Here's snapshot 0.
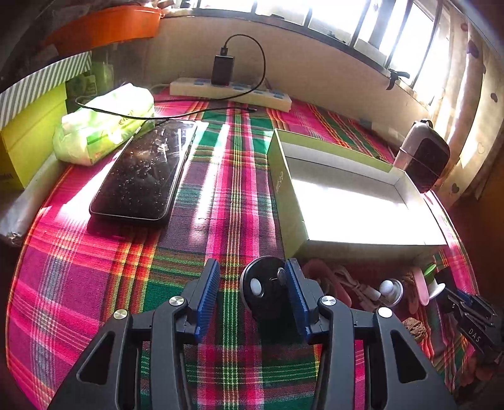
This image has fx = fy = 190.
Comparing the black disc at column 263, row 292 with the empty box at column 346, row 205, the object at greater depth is the empty box.
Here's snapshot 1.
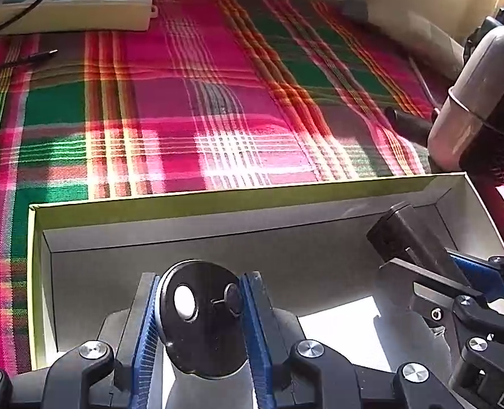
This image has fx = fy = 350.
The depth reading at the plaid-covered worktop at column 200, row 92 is 21.3 centimeters.
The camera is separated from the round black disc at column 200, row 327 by 10.7 centimeters.
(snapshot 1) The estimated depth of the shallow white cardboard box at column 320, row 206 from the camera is 16.8 centimeters.
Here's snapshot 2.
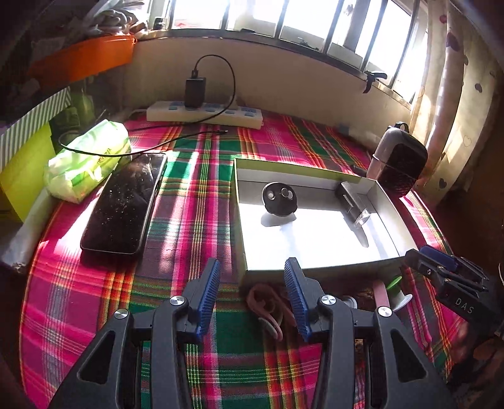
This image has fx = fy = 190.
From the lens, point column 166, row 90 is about 40.2 centimeters away.
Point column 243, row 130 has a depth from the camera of 37.2 centimeters.
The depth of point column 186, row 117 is 35.3 centimeters.
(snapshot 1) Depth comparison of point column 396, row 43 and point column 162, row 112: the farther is point column 396, row 43.
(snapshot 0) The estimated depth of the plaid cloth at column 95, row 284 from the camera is 9.6 centimeters.
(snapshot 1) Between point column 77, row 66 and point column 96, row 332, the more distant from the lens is point column 77, row 66.
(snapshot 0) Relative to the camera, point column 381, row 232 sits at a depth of 18.9 centimeters.
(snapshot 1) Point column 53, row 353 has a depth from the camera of 10.2 centimeters.
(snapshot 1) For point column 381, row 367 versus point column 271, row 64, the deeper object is point column 271, row 64.
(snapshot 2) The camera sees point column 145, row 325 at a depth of 6.3 centimeters.
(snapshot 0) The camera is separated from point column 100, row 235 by 11.9 centimeters.
